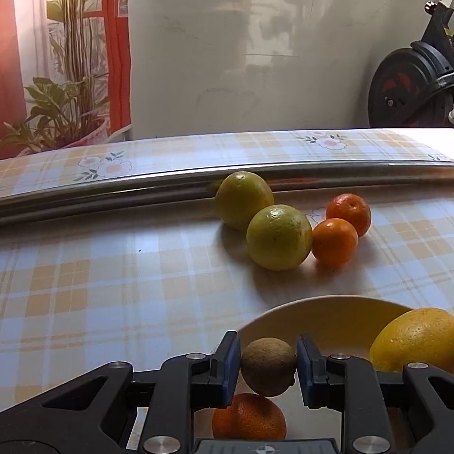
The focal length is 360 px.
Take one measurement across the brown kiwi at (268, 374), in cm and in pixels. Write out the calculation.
Actual size ≈ 2.4 cm
Endpoints: (268, 337), (268, 397)
Size in pixels = 397 − 337 = 60 px
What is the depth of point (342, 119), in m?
1.546
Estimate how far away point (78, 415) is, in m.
0.064
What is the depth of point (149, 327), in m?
0.219
